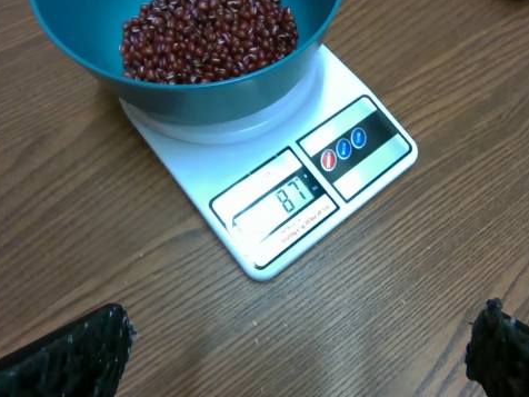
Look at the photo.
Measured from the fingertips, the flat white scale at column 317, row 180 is 16 centimeters away.
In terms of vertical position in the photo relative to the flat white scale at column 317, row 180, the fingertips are further down.
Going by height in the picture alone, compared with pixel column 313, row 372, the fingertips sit higher.
